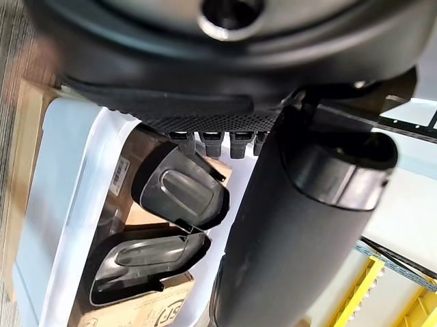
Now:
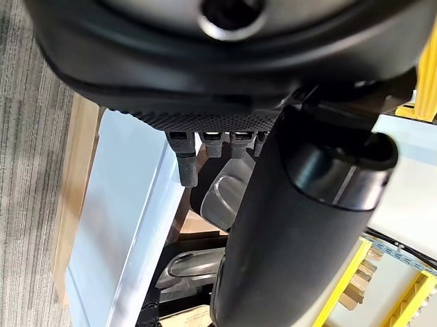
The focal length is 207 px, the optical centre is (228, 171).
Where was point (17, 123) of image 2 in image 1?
out of view
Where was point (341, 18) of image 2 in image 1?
on the gripper
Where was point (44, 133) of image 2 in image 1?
out of view
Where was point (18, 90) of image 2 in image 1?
out of view
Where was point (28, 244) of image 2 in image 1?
out of view
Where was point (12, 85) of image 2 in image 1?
out of view
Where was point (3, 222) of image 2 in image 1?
out of view
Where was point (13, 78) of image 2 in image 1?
out of view
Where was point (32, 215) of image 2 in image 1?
out of view
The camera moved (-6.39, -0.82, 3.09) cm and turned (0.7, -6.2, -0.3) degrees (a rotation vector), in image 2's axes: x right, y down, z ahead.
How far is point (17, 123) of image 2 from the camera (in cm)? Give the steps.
In image 1: out of view, so can't triangulate
Depth ≈ 48.5 cm
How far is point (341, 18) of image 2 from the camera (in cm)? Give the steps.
In image 1: it moves with the camera, so can't triangulate
Depth ≈ 4.0 cm
